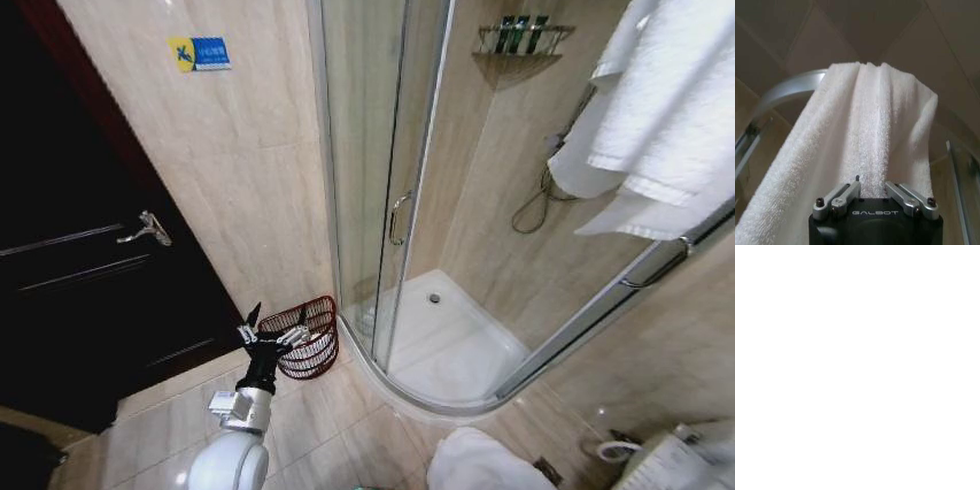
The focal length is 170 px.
The camera is separated from point (968,33) by 596 millimeters.
Seen from the camera, point (925,78) lies at a depth of 718 millimeters.
The scene depth at point (891,61) is 707 millimeters.
